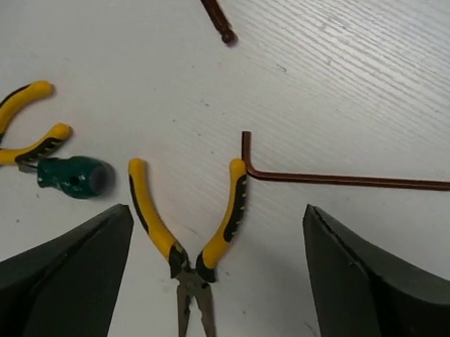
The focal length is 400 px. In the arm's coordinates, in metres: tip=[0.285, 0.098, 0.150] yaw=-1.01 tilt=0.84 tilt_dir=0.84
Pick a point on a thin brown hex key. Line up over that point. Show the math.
Thin brown hex key: pixel (261, 175)
Where the gripper would land: (282, 178)
Gap right in the image ~ -0.015 m
Gap up in the image ~ 0.002 m
Image right, in the arm's axes = (cos(yaw), sin(yaw)) = (cos(-1.01), sin(-1.01)) = (0.532, -0.847)
Image up, in the arm's axes = (-sin(yaw), cos(yaw)) = (0.847, 0.532)
Move = gap right * image right + gap up * image up = -0.015 * (0.532, -0.847) + 0.002 * (0.847, 0.532) = (-0.006, 0.014) m
Goal = tip + move = (0.285, 0.098) + (-0.006, 0.014) = (0.279, 0.112) m
Distance to move = sqrt((-0.006)**2 + 0.014**2) = 0.015 m
Lined up before moving (within 0.02 m)? 0.015 < 0.02, so yes
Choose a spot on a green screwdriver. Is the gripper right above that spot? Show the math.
Green screwdriver: pixel (82, 177)
Where the gripper would land: (282, 178)
Gap right in the image ~ -0.147 m
Gap up in the image ~ -0.002 m
Image right, in the arm's axes = (cos(yaw), sin(yaw)) = (cos(-1.01), sin(-1.01)) = (0.532, -0.847)
Image up, in the arm's axes = (-sin(yaw), cos(yaw)) = (0.847, 0.532)
Move = gap right * image right + gap up * image up = -0.147 * (0.532, -0.847) + (-0.002) * (0.847, 0.532) = (-0.080, 0.123) m
Goal = tip + move = (0.285, 0.098) + (-0.080, 0.123) = (0.205, 0.221) m
Distance to move = sqrt((-0.080)**2 + 0.123**2) = 0.147 m
Lined up (within 0.02 m)? 0.147 >= 0.02, so no
